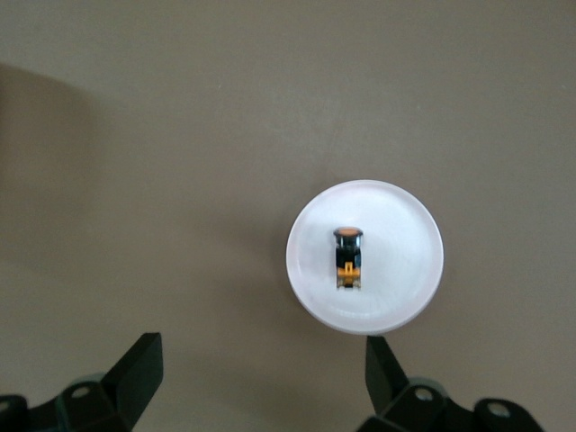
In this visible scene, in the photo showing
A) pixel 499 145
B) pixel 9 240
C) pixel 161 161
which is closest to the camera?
pixel 499 145

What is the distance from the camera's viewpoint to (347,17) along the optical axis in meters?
0.404

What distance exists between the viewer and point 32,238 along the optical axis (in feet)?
1.556

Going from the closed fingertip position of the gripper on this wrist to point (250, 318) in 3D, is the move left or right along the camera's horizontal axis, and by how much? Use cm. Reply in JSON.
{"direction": "left", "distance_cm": 4.1}

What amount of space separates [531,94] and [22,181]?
0.648 m

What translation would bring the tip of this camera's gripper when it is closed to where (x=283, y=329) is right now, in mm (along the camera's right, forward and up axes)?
(1, 290, -87)

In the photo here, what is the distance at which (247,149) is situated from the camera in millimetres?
433

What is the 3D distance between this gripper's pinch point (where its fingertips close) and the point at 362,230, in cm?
28.2

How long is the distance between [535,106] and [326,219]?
0.892ft

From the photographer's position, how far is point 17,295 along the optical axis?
486 millimetres

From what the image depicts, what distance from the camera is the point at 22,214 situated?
0.472 metres

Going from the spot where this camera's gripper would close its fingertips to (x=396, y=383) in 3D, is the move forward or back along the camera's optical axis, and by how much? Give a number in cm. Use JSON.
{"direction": "back", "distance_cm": 5.0}

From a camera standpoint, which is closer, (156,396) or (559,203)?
(559,203)

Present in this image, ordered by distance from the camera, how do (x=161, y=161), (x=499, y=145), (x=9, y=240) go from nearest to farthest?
(x=499, y=145) → (x=161, y=161) → (x=9, y=240)

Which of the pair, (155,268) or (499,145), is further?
(155,268)

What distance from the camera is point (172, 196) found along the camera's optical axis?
1.473 ft

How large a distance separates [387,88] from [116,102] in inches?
13.32

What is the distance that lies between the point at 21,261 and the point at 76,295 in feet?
0.304

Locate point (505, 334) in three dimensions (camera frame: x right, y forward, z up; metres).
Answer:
(0.266, 0.427, -0.145)

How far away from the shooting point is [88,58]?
0.439 metres

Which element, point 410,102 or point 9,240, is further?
point 9,240

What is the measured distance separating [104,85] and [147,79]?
0.057 m

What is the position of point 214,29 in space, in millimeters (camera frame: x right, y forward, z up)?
(-92, 420, 229)

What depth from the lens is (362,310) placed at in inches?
17.15

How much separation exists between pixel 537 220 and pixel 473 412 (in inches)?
15.55

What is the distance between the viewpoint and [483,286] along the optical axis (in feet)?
1.387

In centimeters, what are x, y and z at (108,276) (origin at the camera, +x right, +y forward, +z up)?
(-24.7, 47.0, -8.1)
